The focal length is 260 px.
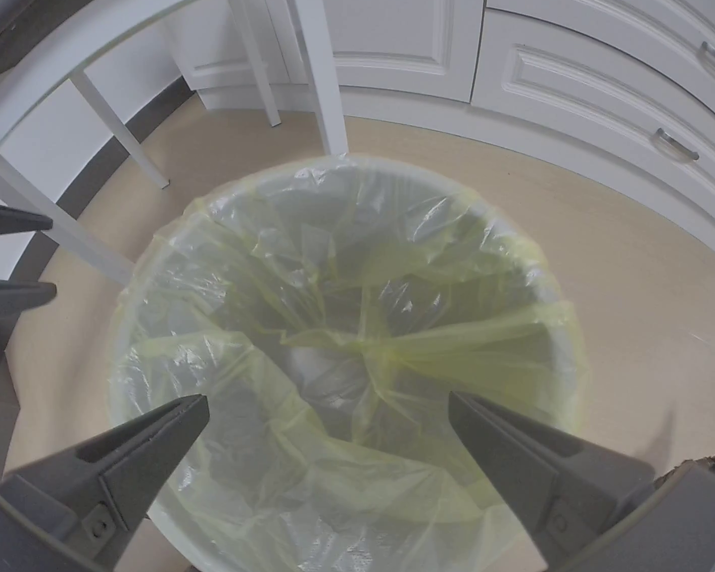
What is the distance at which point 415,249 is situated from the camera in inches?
6.21

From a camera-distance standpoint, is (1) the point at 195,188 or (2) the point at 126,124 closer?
(1) the point at 195,188

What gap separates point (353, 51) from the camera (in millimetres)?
389

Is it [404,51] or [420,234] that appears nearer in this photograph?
[420,234]

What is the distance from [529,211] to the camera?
40.4cm

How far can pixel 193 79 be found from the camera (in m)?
0.54

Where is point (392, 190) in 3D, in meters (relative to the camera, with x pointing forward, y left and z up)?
(0.143, -0.021, 0.054)

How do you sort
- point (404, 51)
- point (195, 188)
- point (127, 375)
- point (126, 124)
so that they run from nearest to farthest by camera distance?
point (127, 375) → point (404, 51) → point (195, 188) → point (126, 124)

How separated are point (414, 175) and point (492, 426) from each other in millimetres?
122

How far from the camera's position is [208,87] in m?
0.56

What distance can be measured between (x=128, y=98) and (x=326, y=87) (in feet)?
2.93

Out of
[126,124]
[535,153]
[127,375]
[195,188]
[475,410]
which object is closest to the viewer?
[475,410]

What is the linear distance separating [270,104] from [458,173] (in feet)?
1.49

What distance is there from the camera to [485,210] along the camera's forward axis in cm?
12.8

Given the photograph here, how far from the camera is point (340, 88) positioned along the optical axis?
48.3 centimetres

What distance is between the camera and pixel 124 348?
10.8 cm

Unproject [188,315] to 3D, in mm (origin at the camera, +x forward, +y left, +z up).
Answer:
(140, 103, -20)

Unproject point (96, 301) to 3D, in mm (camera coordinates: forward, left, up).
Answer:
(402, 561, -45)

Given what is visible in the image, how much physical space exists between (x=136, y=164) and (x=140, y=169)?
0.05 meters

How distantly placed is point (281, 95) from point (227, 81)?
170mm

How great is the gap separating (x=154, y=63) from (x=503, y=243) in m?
1.15

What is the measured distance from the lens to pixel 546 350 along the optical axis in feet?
0.34

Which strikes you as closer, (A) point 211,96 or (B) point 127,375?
(B) point 127,375
